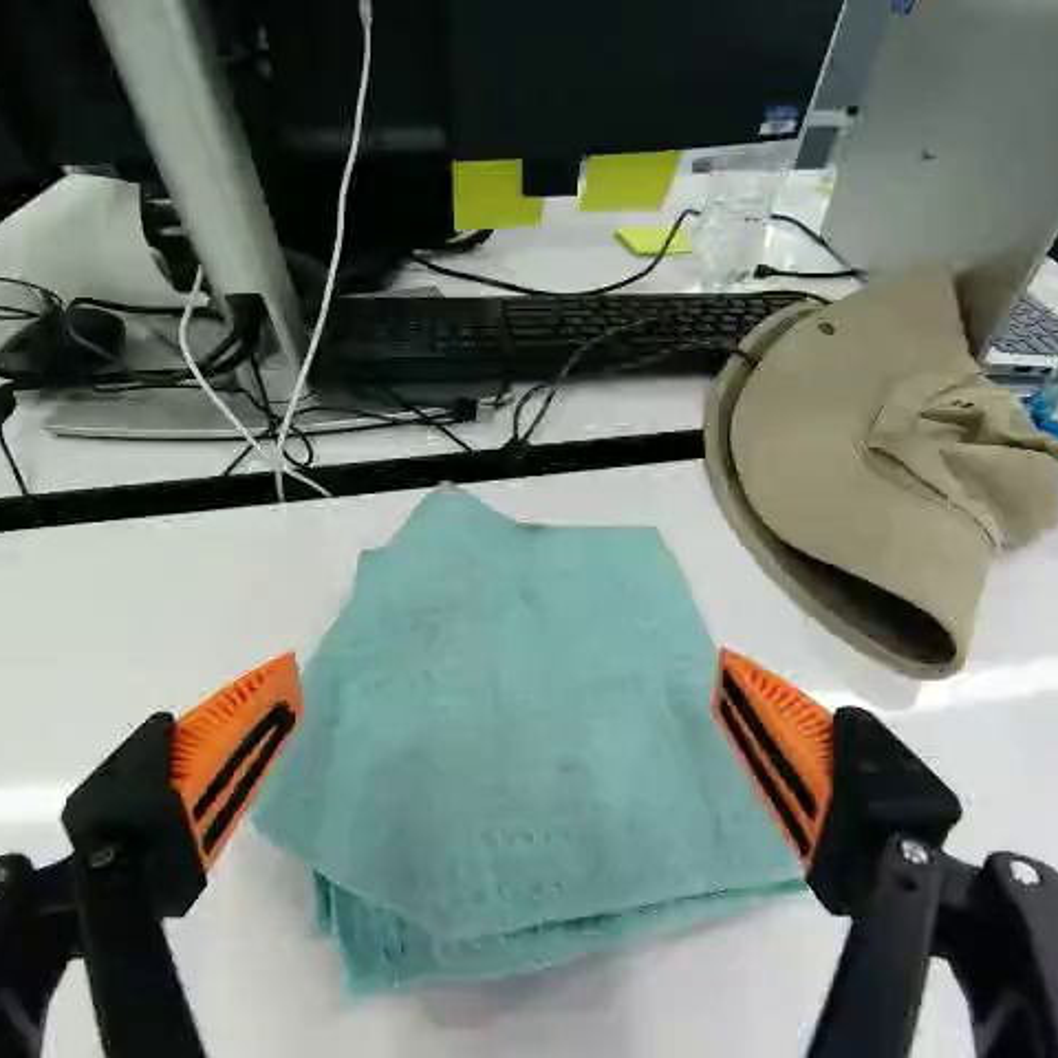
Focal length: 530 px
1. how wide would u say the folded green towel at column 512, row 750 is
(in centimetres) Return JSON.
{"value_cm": 20.7}
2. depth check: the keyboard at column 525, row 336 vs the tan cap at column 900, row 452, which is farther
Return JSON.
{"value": "keyboard"}
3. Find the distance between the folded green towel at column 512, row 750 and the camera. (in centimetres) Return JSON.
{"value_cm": 20.6}
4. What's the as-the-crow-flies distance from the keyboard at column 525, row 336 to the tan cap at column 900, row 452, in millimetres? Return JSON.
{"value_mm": 264}
